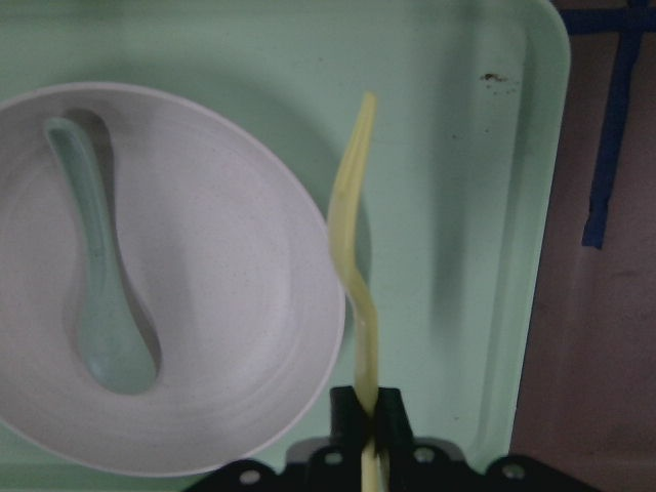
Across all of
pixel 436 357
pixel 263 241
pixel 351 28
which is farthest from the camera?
pixel 436 357

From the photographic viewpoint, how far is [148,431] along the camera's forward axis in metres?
0.27

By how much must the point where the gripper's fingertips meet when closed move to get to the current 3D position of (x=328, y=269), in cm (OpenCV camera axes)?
(-1.3, -4.8, 5.9)

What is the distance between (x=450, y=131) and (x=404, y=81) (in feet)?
0.10

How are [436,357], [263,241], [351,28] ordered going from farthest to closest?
[436,357] → [263,241] → [351,28]

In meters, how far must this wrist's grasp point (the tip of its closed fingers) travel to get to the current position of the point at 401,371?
0.10

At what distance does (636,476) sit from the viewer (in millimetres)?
285

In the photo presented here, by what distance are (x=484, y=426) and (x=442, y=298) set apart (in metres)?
0.09

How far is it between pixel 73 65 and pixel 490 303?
0.23 metres

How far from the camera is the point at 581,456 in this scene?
11.03 inches

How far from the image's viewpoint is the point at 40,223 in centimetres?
23.0

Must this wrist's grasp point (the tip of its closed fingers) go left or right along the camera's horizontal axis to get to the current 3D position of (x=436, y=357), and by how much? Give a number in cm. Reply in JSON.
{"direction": "right", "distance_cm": 4.5}

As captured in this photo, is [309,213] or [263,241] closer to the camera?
[309,213]

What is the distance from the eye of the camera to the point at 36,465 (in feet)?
0.92

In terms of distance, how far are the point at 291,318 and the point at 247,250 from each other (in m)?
0.04

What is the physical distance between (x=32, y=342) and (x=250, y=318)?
11.7 cm

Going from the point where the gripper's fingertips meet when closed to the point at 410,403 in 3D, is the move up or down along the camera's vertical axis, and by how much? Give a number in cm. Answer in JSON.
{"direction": "down", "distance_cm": 2.9}

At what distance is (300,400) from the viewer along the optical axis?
0.806 ft

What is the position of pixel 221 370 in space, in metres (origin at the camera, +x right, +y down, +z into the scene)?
(-0.058, 0.066, 0.257)

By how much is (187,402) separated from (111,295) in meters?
0.07

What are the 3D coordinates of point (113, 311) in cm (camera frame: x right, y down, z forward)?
(-11.0, 3.2, 24.3)

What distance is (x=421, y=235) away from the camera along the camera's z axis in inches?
9.24

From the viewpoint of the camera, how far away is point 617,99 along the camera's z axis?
21.4 centimetres

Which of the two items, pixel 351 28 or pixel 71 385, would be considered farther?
pixel 71 385

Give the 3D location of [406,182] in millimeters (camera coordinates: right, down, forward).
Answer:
(37, -31, 226)

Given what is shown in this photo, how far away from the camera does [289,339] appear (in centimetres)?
25.0

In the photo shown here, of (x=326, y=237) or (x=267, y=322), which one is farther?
(x=267, y=322)
